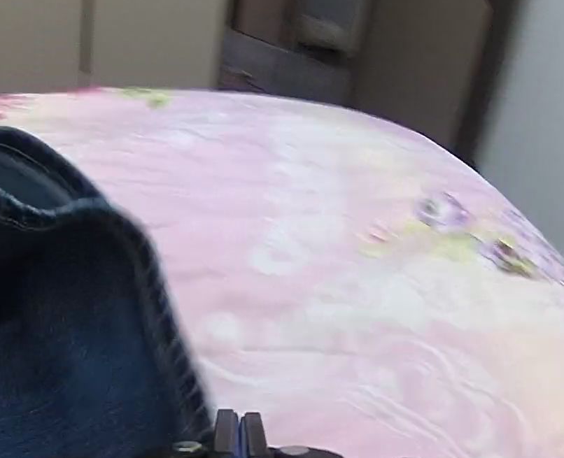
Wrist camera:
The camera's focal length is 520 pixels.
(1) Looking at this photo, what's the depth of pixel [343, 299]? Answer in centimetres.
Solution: ~35.7cm
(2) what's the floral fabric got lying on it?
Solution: a dark blue denim item
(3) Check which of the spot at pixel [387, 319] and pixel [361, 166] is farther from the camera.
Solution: pixel [361, 166]
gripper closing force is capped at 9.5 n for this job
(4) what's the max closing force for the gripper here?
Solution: the closing force is capped at 9.5 n.
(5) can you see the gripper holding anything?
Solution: no, i can't clearly see it holding anything, though its tips are right by the edge of the dark blue denim.
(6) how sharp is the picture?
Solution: a bit blurry and soft
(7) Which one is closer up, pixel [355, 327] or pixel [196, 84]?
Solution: pixel [355, 327]
